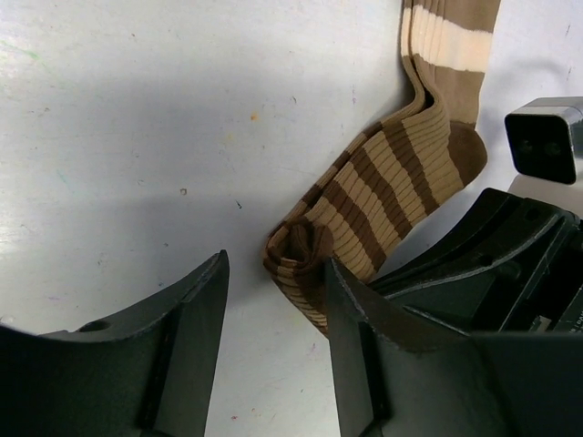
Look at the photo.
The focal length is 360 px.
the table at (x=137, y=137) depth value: 0.13 m
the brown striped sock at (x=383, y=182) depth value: 0.19 m
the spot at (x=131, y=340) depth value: 0.06 m
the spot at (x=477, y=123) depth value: 0.24 m
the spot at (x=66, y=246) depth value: 0.13 m
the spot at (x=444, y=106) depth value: 0.18 m
